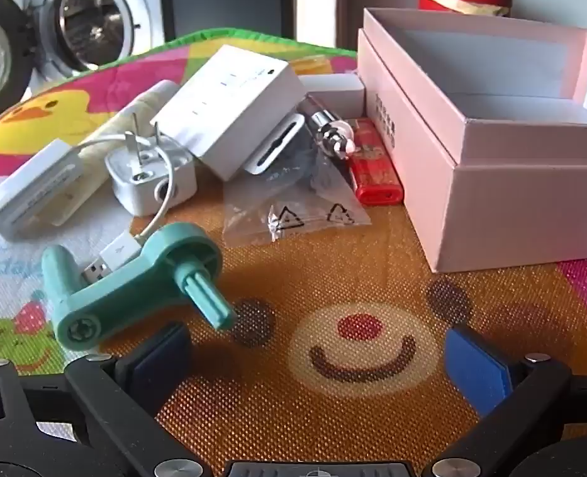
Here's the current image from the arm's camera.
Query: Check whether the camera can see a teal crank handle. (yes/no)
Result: yes
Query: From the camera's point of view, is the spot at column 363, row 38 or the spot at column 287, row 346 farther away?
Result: the spot at column 363, row 38
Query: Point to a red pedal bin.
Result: I can't spot any red pedal bin.
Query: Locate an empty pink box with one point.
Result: column 561, row 177
